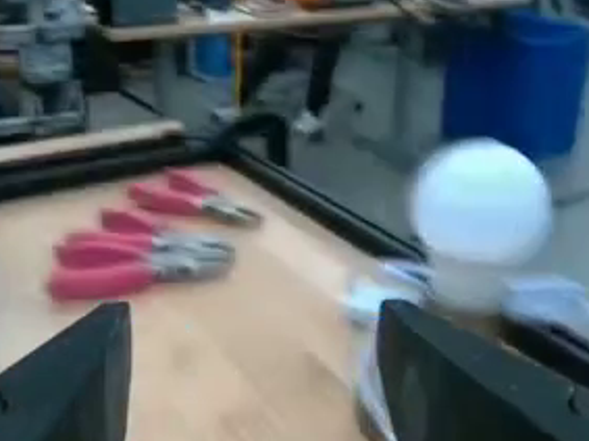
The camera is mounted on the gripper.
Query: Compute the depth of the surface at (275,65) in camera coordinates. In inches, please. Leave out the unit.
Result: 157.5
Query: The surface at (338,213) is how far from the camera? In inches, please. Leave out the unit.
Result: 23.0
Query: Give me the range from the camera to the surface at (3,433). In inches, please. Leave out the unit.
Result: 2.4
